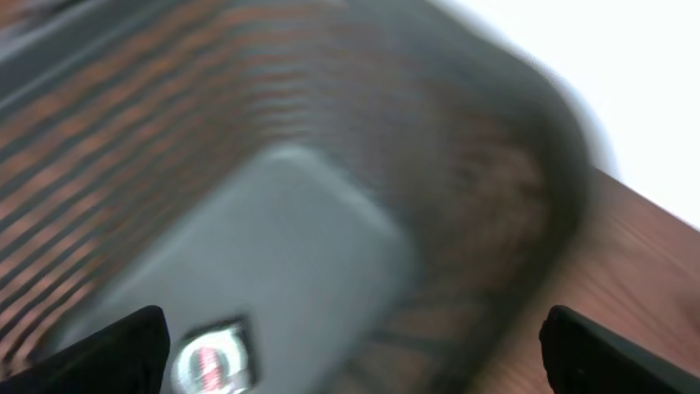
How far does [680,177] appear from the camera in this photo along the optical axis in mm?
425

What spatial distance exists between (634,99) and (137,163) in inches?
18.86

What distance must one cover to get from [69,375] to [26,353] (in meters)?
0.406

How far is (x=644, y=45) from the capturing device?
1.113 feet

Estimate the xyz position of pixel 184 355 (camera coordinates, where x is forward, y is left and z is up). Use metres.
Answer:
(0.377, 0.162, -0.155)

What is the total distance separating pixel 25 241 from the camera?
0.293 m

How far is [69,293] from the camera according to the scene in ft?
1.188

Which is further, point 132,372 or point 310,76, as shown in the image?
point 310,76

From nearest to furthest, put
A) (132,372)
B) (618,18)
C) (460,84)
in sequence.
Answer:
(132,372) < (460,84) < (618,18)

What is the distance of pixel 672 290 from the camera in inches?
17.68

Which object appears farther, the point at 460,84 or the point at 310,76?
the point at 310,76

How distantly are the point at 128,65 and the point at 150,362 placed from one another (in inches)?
10.14

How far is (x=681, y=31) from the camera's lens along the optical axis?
0.316 m

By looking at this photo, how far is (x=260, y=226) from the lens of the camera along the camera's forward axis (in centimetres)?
43.3

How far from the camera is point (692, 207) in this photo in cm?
44.8

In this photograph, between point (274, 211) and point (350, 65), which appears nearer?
point (350, 65)

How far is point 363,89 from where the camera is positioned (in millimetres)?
327

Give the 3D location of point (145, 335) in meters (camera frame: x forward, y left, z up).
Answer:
(0.086, 0.046, -0.031)

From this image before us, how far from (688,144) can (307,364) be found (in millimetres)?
442

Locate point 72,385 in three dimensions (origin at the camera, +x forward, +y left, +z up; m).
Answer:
(0.066, 0.047, -0.032)

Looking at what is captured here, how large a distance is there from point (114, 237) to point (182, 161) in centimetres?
9.5

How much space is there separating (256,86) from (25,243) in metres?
0.233

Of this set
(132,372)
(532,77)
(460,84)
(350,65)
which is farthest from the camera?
(350,65)
